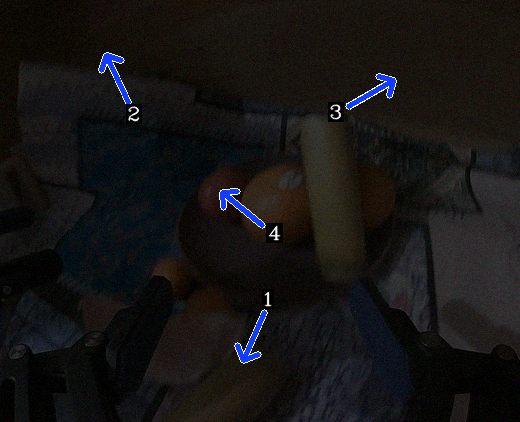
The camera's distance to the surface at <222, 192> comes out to 25 cm.
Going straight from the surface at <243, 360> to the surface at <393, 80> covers 32 cm.
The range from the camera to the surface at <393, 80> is 28 cm.
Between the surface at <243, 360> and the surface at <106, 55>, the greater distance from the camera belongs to the surface at <106, 55>.
